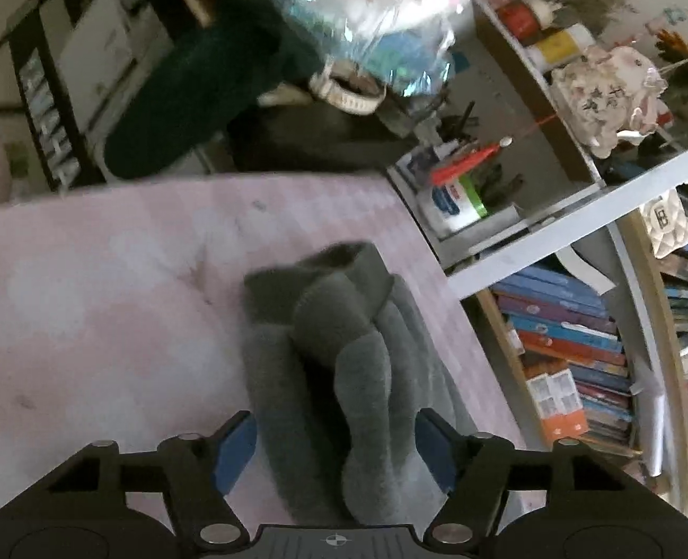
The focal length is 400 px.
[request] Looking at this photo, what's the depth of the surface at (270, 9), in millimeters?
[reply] 285 millimeters
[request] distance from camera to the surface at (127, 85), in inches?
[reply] 28.6 inches
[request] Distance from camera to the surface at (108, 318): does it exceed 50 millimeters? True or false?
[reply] true
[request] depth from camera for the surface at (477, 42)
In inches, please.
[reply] 28.7 inches
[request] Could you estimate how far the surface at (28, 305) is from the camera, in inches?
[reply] 4.0 inches
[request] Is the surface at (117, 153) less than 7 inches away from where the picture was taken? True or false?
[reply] false
